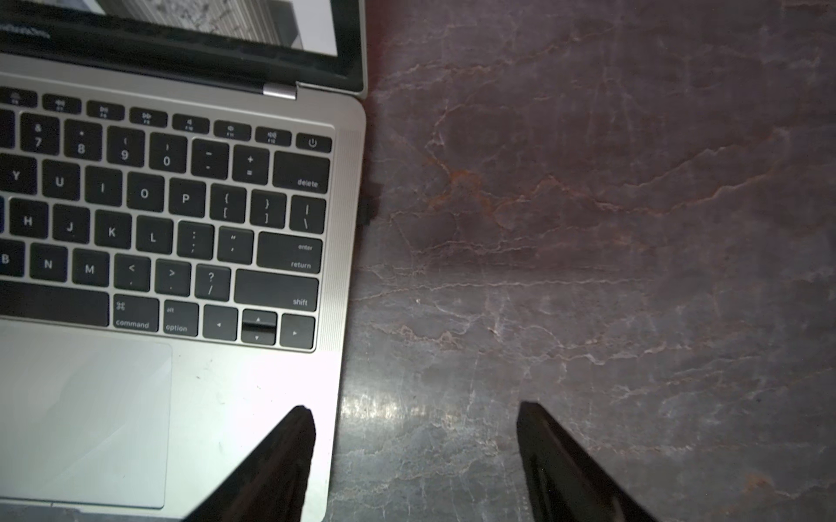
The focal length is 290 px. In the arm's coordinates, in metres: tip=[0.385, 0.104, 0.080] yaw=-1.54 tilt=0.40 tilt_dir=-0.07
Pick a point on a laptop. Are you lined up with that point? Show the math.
Laptop: pixel (184, 116)
Going straight down, the gripper lands at: (409, 343)
Offset right in the image ≈ -0.107 m
Offset up in the image ≈ 0.107 m
Image right, in the arm's axes = (cos(yaw), sin(yaw)) = (cos(-1.54), sin(-1.54)) = (0.031, -1.000)
Image up, in the arm's axes = (-sin(yaw), cos(yaw)) = (1.000, 0.031)
Move = offset right · image right + offset up · image up = -0.107 · (0.031, -1.000) + 0.107 · (1.000, 0.031) = (0.104, 0.110) m
Goal = tip + move = (0.385, 0.104) + (0.104, 0.110) = (0.489, 0.214) m
Distance to move = √(0.104² + 0.110²) = 0.151 m
Lined up (within 0.02 m)? 0.151 ≥ 0.02, so no
